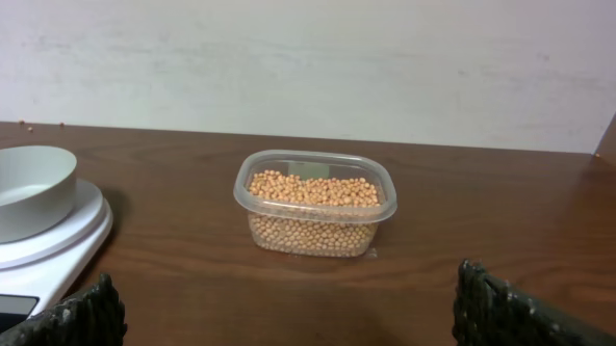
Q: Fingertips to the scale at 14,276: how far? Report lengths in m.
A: about 0.297 m
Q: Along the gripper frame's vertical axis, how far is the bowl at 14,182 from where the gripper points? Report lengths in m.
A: 0.072 m down
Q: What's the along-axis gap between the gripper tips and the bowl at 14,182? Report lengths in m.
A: about 0.248 m
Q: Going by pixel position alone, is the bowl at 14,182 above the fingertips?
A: yes
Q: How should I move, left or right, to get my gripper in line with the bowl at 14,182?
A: left
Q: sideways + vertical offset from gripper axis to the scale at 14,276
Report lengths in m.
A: 0.226 m to the left; 0.117 m down
